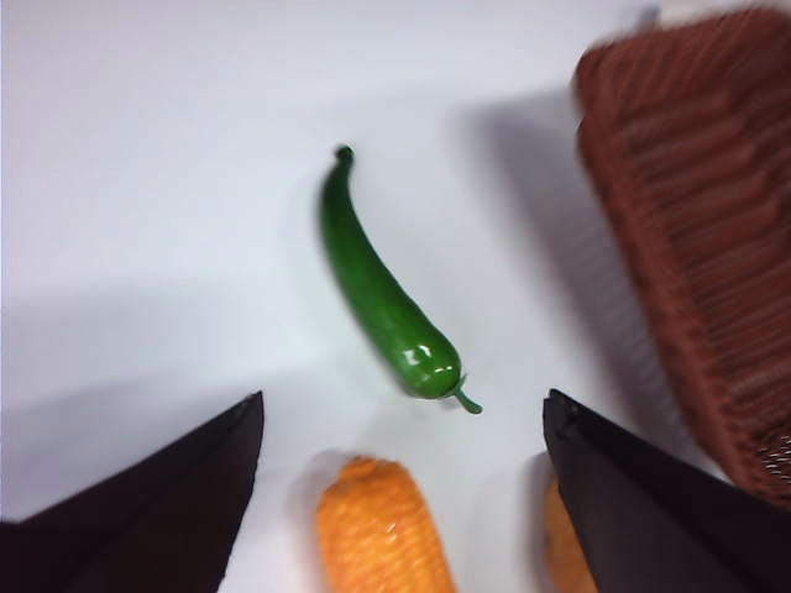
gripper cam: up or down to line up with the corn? Down.
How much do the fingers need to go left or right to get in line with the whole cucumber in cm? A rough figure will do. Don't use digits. Left by one centimetre.
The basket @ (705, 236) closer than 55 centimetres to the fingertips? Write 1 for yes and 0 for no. 1
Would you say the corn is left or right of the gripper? Left.
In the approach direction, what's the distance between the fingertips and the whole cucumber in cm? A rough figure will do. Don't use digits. Sixteen centimetres.
